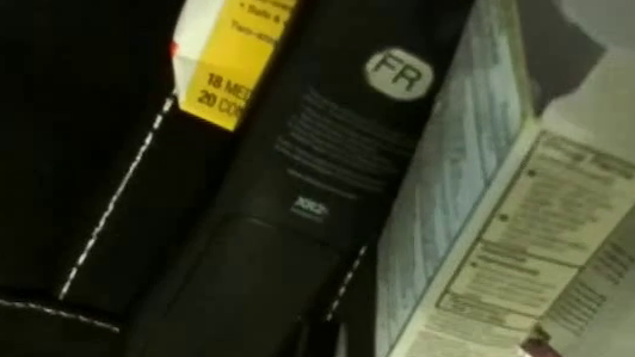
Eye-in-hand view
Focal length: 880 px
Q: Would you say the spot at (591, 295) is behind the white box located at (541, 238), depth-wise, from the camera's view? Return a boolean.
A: true
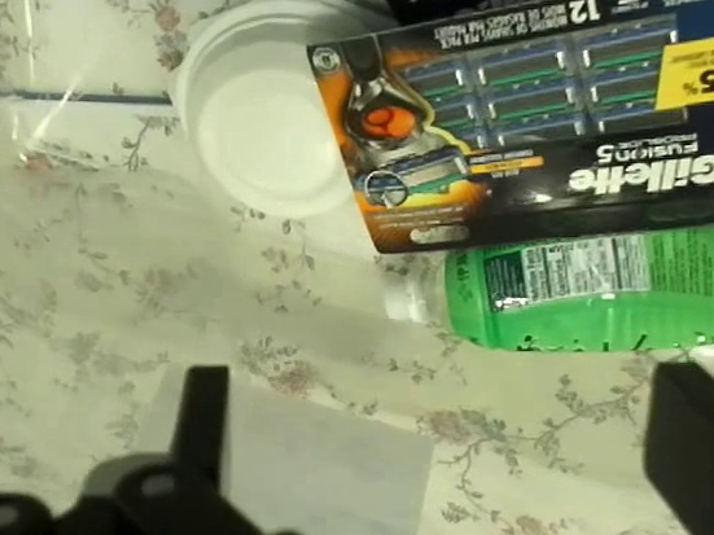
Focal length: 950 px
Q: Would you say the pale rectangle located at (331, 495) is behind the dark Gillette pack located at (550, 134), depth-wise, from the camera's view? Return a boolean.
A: true
